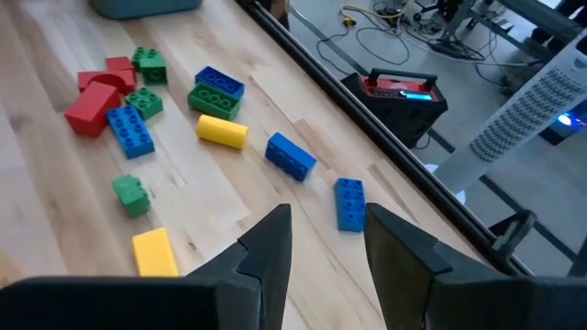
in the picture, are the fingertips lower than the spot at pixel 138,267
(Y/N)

N.

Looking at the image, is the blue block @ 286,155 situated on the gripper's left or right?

Easy: left.

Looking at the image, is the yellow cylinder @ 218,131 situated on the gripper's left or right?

Easy: left.

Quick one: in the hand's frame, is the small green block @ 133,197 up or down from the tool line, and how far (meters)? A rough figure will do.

You'd move 0.08 m down.

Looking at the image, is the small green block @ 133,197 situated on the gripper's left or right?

Easy: left.

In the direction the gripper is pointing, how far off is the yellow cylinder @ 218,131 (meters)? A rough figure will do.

That'd be 0.27 m.

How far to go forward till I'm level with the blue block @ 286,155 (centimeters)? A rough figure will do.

I'd say 26 cm.

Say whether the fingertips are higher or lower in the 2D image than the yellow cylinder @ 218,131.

In the 2D image, the fingertips appear lower than the yellow cylinder @ 218,131.

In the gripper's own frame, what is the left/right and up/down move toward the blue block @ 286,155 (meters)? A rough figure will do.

The gripper should go 0.02 m left and 0.06 m down.

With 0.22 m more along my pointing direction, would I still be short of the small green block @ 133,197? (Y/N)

N

